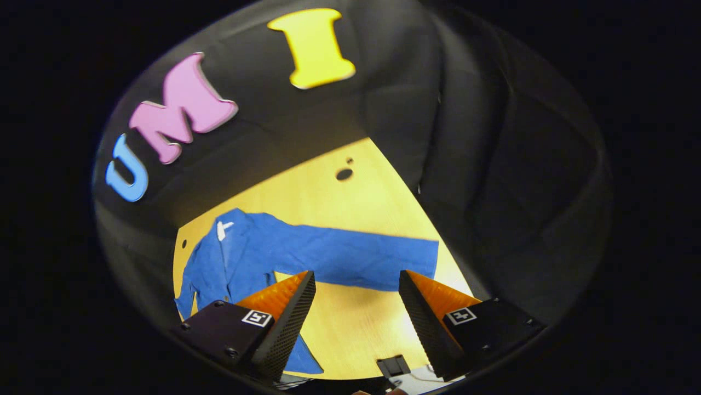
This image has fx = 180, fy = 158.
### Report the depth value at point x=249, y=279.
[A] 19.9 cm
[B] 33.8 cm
B

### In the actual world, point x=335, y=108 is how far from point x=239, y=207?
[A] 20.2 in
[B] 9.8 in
A

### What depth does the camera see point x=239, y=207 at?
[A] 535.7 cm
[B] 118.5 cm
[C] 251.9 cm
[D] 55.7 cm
D

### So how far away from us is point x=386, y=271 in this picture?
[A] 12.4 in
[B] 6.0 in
A

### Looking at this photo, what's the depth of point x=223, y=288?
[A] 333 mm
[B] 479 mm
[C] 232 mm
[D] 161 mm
A

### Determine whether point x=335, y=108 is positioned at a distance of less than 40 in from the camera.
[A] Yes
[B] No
A

